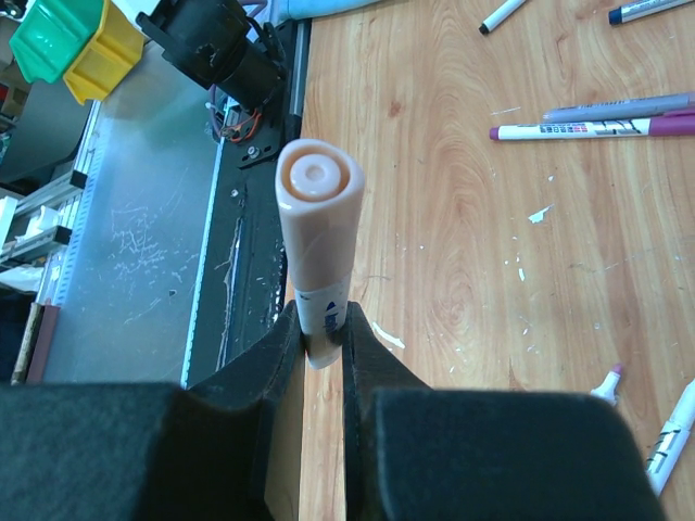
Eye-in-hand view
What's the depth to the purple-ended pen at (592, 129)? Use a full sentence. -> The camera sees the purple-ended pen at (592, 129) at a depth of 275 mm.
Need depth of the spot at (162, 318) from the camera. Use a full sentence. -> The depth of the spot at (162, 318) is 497 mm.
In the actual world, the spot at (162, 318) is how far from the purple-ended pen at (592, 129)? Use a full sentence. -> The Euclidean distance from the spot at (162, 318) to the purple-ended pen at (592, 129) measures 465 mm.
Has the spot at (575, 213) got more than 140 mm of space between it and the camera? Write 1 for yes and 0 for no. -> 1
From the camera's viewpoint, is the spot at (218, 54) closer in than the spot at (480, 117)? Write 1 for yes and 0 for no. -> 0
